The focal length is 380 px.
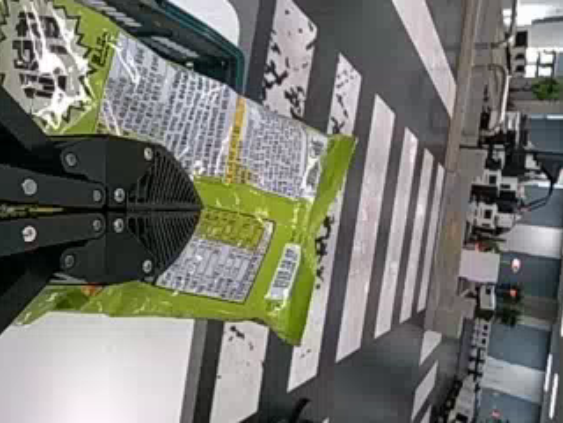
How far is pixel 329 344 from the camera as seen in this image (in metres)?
2.960

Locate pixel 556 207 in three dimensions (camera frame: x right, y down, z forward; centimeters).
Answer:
(938.1, -14.9, 1217.1)

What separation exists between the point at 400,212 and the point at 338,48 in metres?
2.149

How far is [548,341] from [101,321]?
1507.0 centimetres

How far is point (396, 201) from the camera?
12.970 ft

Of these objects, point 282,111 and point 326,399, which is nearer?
point 282,111

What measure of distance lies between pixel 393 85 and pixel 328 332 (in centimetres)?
224.2

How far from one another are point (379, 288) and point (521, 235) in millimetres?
11574

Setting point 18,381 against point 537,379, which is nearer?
point 18,381

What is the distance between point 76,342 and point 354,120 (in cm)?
260.7

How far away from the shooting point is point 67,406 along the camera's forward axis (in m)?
0.476

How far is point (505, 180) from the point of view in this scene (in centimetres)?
850.4

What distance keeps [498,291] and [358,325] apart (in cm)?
1109.5

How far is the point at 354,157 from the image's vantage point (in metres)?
2.899

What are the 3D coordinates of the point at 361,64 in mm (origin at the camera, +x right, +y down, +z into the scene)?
(599, -1095, 2788)

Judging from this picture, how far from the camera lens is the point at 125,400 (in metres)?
0.542

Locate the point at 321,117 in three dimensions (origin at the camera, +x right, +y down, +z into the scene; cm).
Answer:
(25.5, -59.6, 239.7)

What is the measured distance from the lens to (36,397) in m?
0.446

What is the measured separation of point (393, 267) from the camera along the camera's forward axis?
13.520ft

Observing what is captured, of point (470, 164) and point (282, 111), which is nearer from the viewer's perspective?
point (282, 111)

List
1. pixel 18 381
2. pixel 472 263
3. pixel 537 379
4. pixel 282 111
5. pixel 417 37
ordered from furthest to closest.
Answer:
pixel 537 379 → pixel 472 263 → pixel 417 37 → pixel 282 111 → pixel 18 381

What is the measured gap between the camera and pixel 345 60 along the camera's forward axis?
8.481ft

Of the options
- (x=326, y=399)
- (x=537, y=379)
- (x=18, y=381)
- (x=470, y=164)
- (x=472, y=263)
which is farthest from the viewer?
(x=537, y=379)
